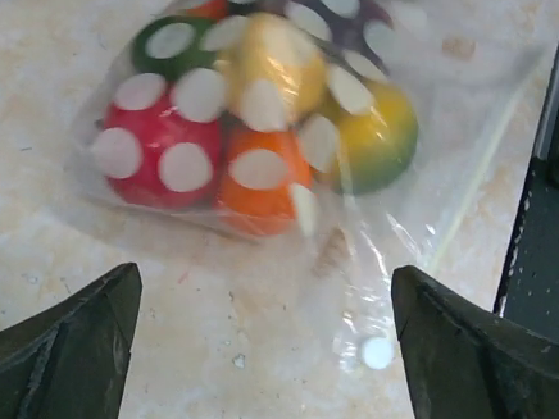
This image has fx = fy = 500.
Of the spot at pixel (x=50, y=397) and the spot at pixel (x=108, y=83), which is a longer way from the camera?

The spot at pixel (x=108, y=83) sits farther back.

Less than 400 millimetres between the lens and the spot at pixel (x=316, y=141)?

yes

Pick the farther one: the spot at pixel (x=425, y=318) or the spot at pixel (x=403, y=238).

The spot at pixel (x=403, y=238), it's more distant.

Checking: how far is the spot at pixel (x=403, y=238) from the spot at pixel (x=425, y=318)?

I'd say 278 millimetres.

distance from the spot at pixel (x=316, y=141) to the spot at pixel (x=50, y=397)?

Around 217 millimetres.

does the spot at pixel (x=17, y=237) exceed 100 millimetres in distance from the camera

yes

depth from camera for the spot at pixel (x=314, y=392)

Around 336 millimetres.

